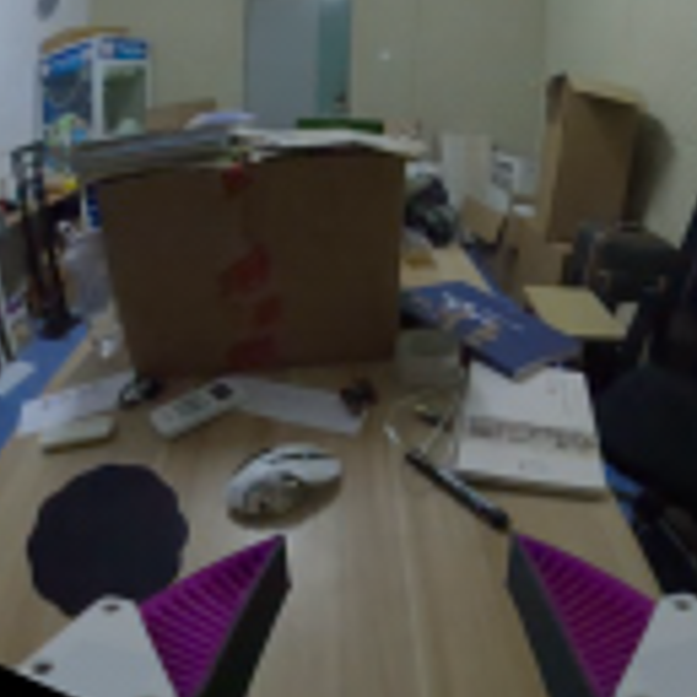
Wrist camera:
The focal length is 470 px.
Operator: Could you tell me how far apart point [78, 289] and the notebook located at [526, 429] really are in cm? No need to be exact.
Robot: 72 centimetres.
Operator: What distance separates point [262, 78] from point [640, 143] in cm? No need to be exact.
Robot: 290 centimetres.
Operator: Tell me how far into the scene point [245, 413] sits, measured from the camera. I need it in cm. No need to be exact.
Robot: 62 centimetres.
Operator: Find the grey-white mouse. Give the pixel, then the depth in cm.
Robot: [283, 478], 47 centimetres
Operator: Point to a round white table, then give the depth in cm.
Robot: No round white table in this image.
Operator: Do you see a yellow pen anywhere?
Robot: No.
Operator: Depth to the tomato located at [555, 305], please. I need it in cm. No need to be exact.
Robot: No tomato visible.
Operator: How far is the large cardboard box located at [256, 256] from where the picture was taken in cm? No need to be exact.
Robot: 61 centimetres.
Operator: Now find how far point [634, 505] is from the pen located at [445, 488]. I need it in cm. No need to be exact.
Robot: 91 centimetres.
